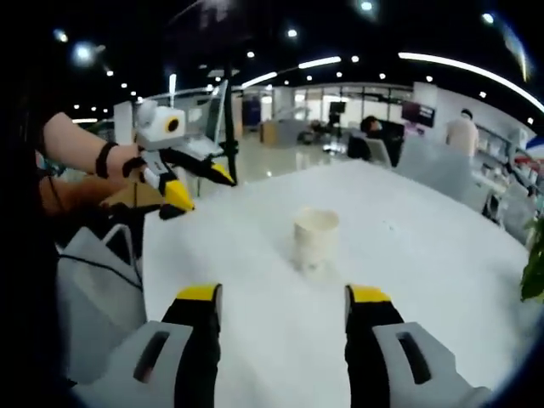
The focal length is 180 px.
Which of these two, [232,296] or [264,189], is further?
[264,189]

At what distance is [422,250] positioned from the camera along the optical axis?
0.347 meters

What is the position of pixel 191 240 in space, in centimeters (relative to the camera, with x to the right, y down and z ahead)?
(-21.6, 8.1, 39.5)

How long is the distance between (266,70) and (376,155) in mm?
4525

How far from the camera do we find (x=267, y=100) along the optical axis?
488.0cm

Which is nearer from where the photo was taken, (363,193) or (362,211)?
(362,211)

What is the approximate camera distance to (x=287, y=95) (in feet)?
15.728

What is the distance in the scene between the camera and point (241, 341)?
0.651ft

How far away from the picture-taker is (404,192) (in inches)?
26.16

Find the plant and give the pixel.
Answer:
(534,272)

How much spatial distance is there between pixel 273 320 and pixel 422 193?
84.6 centimetres

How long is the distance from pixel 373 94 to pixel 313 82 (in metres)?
1.901

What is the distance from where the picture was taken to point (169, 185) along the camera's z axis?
0.192 m

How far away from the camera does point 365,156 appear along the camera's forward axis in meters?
3.824

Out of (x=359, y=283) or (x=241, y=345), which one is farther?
(x=359, y=283)

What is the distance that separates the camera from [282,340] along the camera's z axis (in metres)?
0.203

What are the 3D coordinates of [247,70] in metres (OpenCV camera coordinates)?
(-1.001, -4.124, 4.274)

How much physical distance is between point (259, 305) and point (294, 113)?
559.4 cm

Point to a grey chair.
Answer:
[93, 289]
